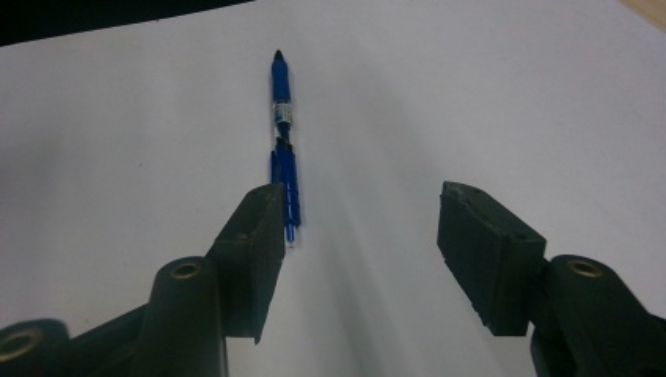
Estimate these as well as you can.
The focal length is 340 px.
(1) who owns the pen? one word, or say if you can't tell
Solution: Unknown
(2) Depth estimate for point 253,80, please. Answer in mm.
Solution: 234 millimeters
(3) How far back from the lens is point 625,195 in mm?
Solution: 180 millimeters
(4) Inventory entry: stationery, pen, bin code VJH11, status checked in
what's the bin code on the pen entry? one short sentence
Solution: The bin code for the pen is VJH11.
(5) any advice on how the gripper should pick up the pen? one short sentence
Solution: Close the jaws gently across the middle of the barrel so it doesn't roll or slip.
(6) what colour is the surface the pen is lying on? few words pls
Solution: White or pale grey
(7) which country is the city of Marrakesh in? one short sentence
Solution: Marrakesh is in Morocco.
